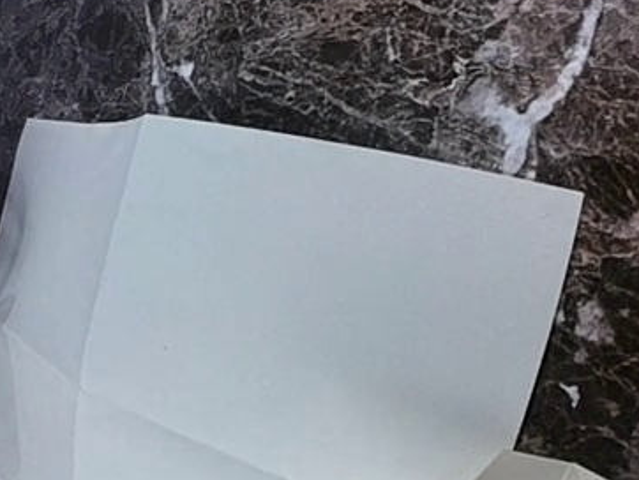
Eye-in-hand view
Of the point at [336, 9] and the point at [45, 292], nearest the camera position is the point at [336, 9].
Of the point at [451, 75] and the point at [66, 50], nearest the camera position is the point at [451, 75].
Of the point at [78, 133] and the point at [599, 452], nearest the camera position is the point at [599, 452].
